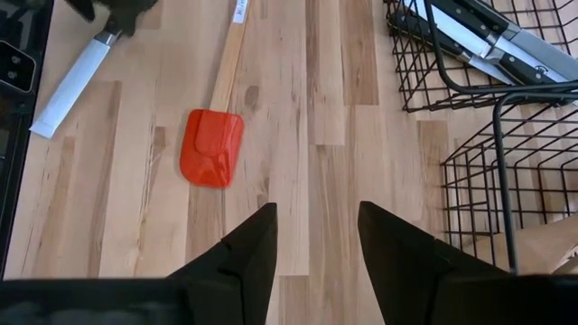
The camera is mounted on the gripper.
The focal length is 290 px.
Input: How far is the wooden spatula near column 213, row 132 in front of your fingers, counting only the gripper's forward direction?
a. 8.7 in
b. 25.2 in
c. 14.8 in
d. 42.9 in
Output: a
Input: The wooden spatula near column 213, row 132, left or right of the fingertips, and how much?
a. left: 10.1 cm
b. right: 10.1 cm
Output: a
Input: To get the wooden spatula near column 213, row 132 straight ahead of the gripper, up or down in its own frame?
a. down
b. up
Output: a
